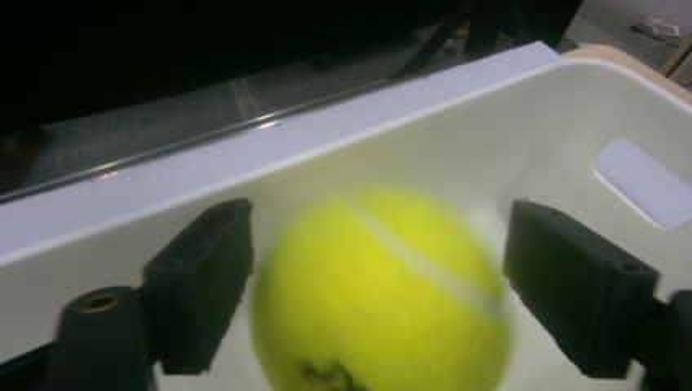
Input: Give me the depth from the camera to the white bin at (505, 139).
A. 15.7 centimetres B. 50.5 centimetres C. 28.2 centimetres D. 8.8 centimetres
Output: A
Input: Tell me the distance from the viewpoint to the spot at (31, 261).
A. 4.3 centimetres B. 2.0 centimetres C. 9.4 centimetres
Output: C
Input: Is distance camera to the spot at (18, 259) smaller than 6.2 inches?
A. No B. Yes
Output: B
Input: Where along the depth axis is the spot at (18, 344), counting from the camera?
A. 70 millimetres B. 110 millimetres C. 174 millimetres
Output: B
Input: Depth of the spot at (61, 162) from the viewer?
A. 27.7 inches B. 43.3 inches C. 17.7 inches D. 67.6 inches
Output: B
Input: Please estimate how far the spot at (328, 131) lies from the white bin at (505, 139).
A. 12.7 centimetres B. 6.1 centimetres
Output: A
